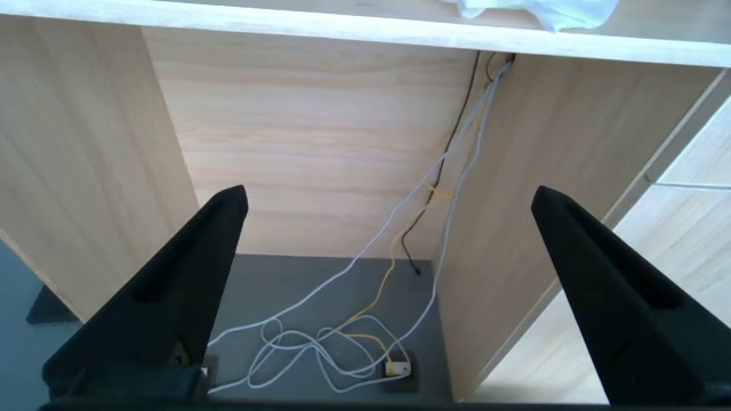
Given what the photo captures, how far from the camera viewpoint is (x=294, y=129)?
890 mm

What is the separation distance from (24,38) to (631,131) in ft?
2.520

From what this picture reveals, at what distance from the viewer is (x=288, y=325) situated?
43.28 inches

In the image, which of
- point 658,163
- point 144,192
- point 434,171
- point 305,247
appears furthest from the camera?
point 305,247

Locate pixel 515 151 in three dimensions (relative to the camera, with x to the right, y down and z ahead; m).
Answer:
(0.284, -0.130, 0.710)

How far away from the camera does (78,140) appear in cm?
57.9

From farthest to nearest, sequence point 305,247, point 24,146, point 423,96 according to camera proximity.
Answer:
point 305,247 > point 423,96 > point 24,146

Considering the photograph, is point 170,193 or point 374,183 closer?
point 170,193

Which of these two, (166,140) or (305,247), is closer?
(166,140)

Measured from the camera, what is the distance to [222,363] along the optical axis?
1.030 m

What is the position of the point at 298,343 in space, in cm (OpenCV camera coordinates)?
(-19.0, 35.0, 107.2)

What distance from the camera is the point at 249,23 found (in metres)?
0.278

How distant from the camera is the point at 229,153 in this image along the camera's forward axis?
93.3cm

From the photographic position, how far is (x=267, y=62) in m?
0.772

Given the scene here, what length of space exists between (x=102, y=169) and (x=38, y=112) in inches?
5.36

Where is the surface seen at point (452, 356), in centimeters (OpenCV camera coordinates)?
(23.9, 37.6, 103.6)

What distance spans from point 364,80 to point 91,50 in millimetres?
488

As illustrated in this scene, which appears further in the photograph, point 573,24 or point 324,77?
point 324,77

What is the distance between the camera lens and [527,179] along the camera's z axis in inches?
26.44

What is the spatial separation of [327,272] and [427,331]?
0.359 meters

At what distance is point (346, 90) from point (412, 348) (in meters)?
0.731

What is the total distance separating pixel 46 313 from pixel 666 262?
1.452 m

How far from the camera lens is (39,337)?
40.64 inches
